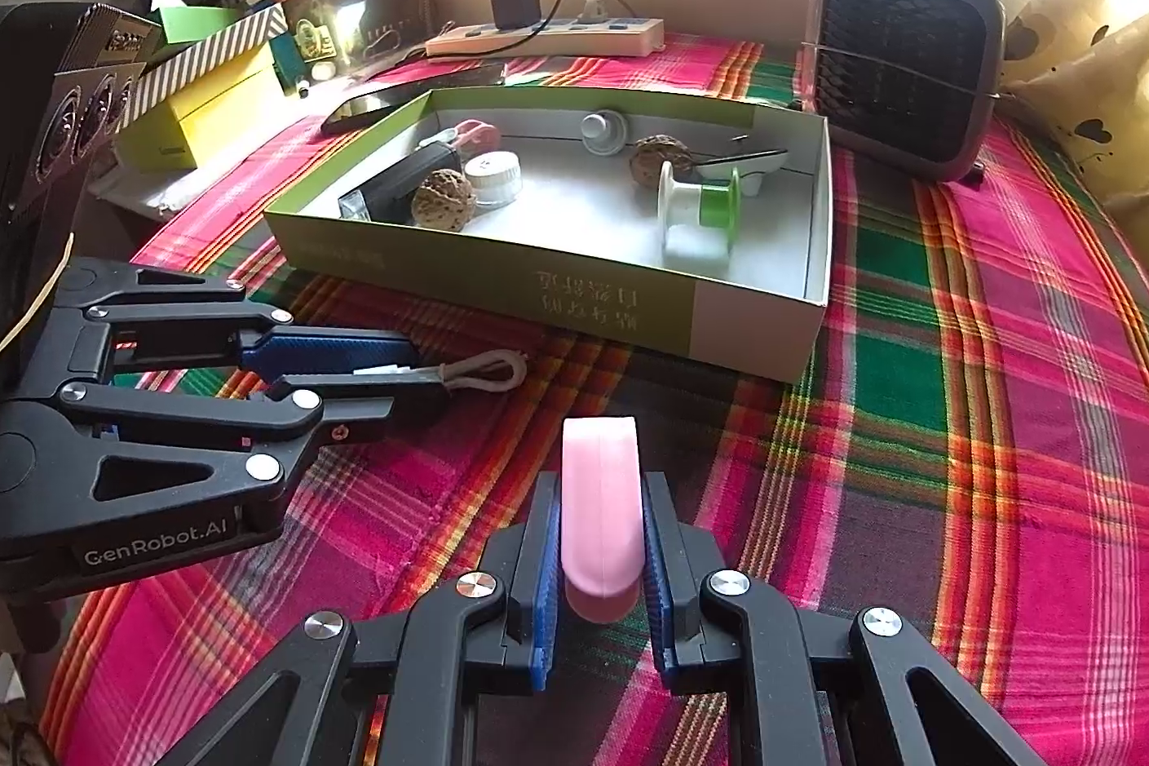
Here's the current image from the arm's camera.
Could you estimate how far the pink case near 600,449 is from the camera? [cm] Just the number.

11.5

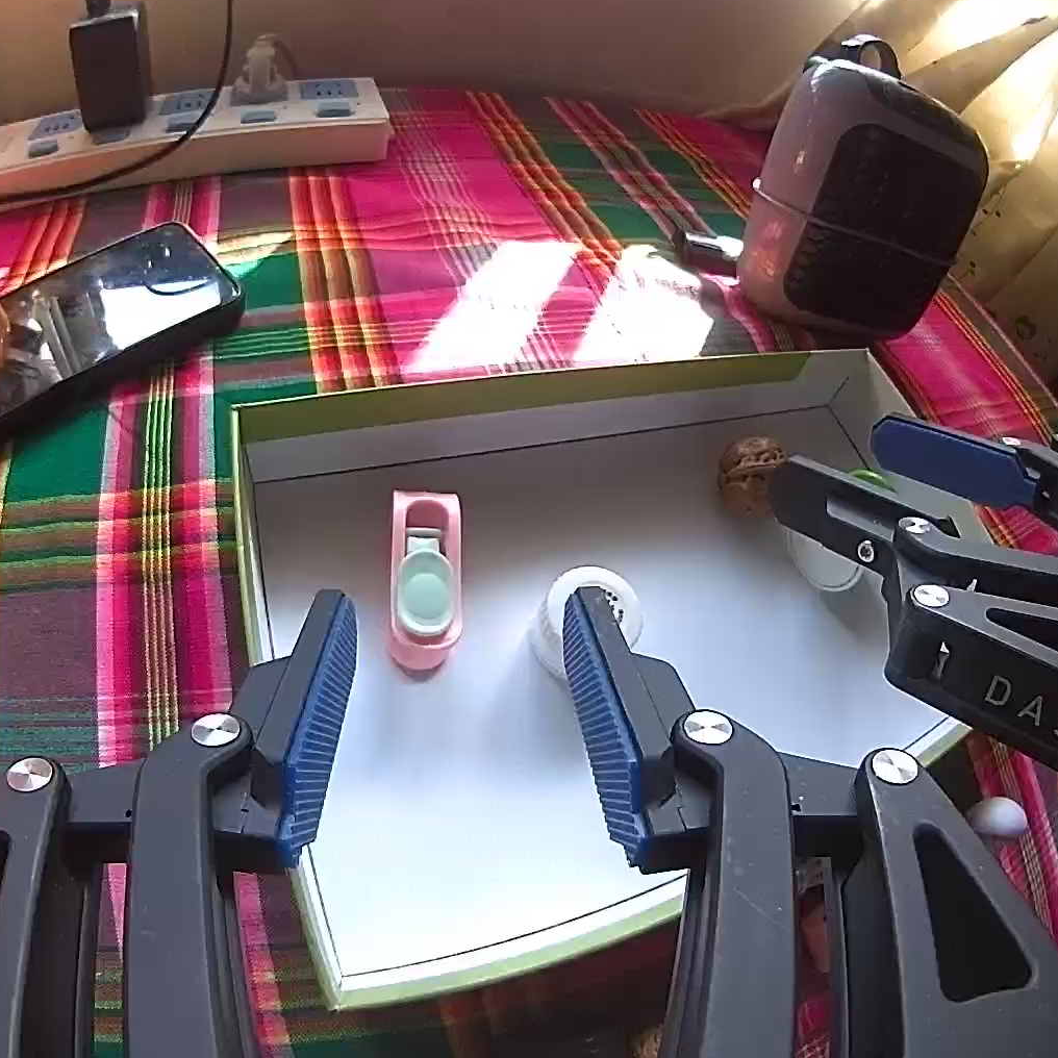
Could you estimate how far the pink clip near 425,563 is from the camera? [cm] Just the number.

15.7

